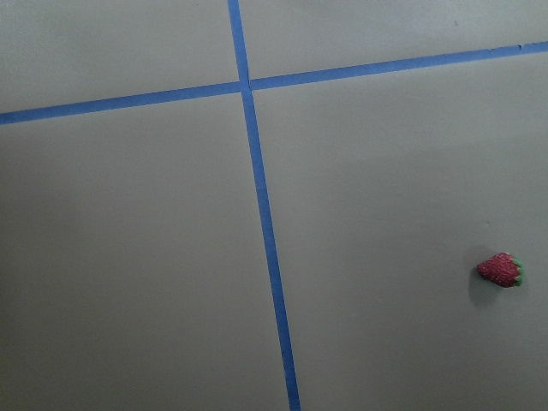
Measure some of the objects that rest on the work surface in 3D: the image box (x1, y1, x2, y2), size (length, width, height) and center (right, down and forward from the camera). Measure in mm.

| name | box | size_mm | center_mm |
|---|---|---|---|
| red strawberry | [476, 253, 523, 288] | [27, 25, 32] | [202, 57, 358] |

